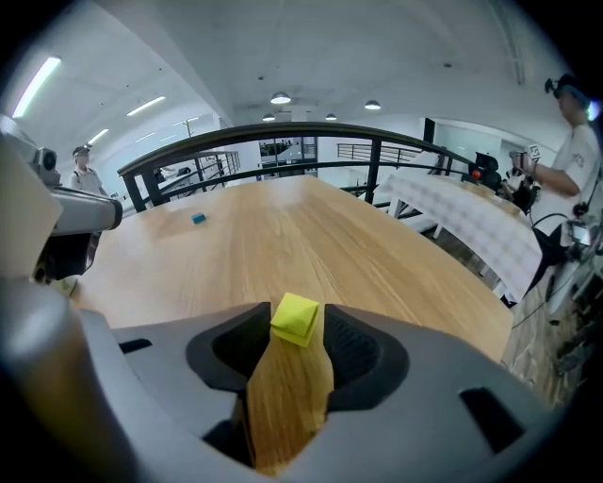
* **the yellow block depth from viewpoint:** 10cm
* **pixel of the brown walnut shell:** not in this picture
